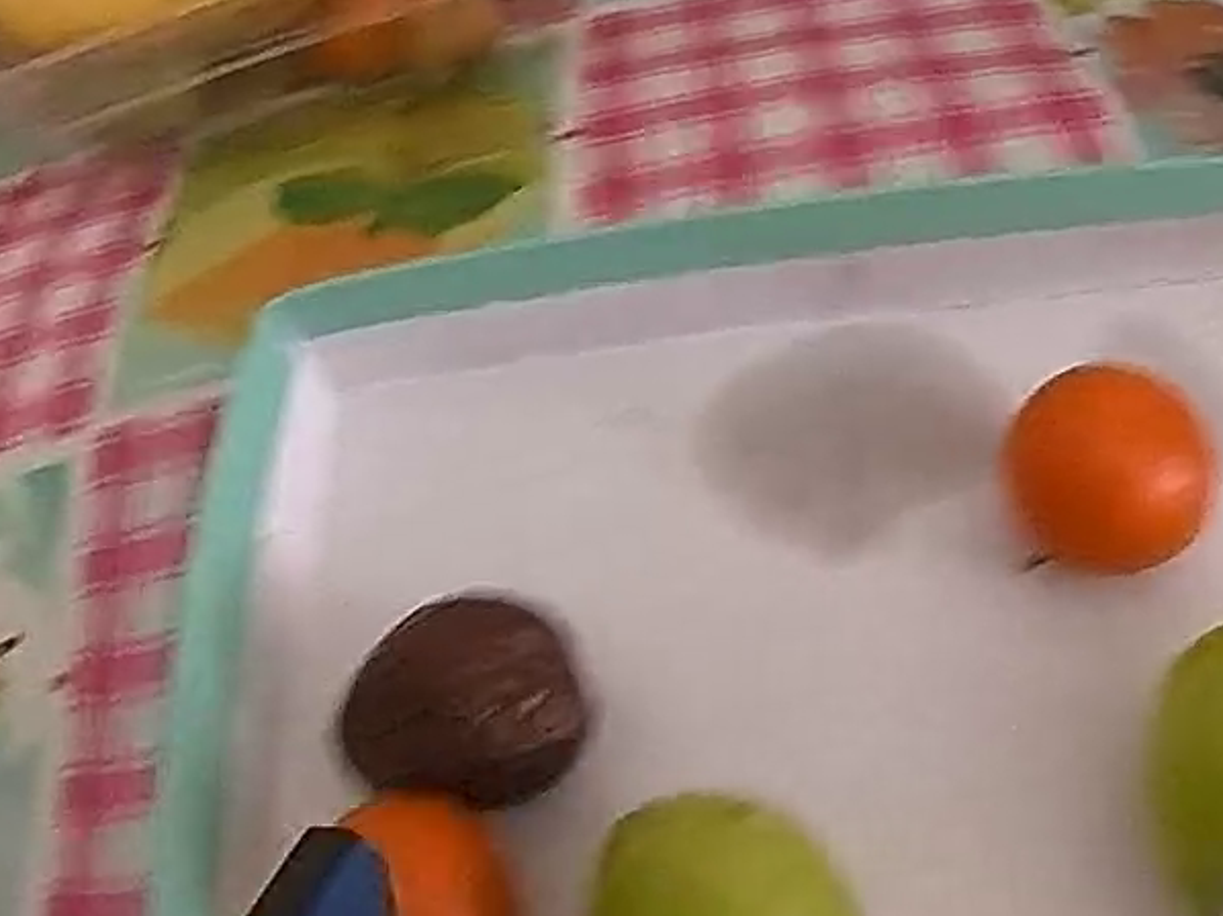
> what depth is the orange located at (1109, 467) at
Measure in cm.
Its depth is about 19.2 centimetres.
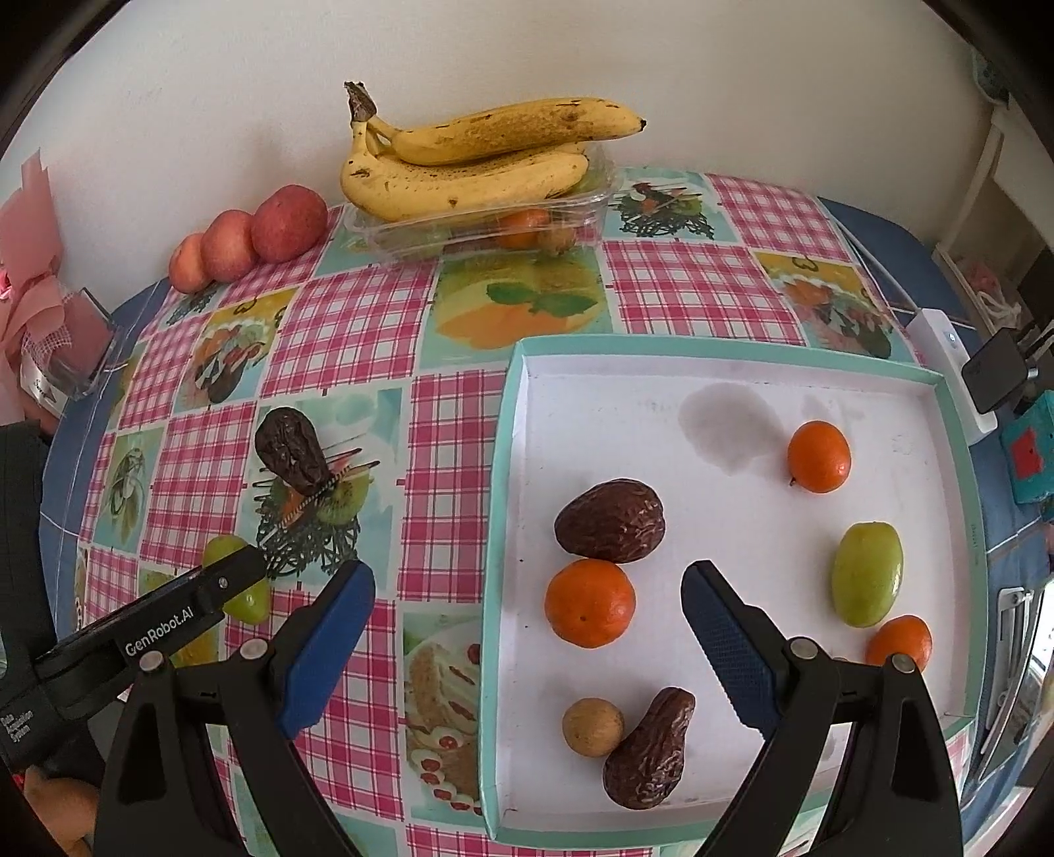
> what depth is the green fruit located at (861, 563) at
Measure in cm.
Its depth is about 12.7 centimetres.
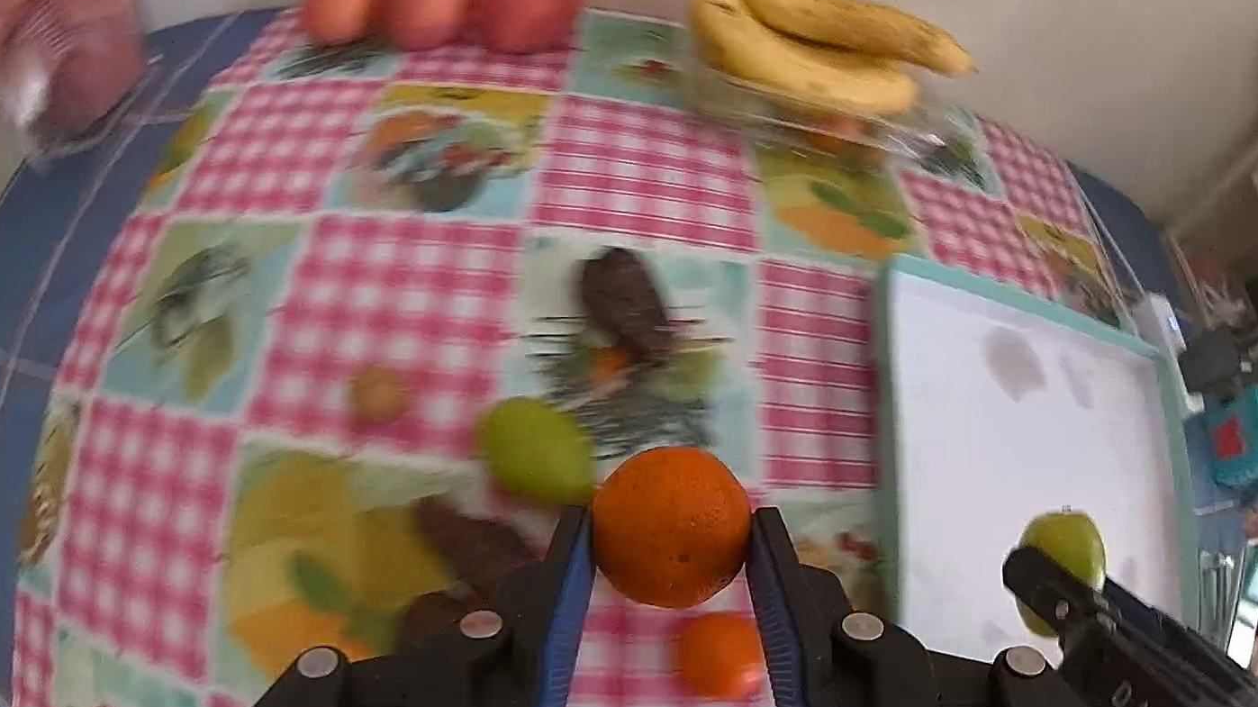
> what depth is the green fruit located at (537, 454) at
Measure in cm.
Its depth is about 19.6 centimetres.
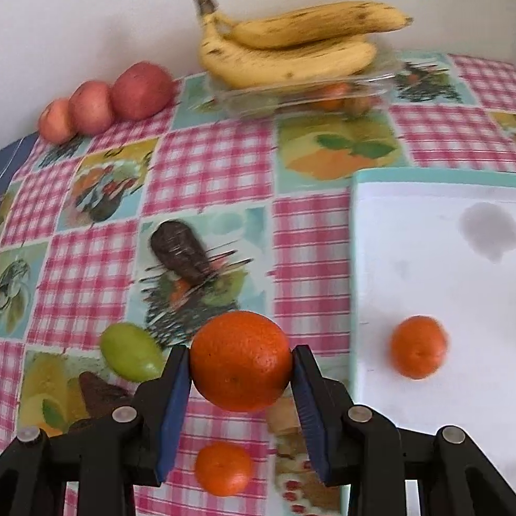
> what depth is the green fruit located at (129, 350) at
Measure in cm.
Its depth is about 20.1 centimetres.
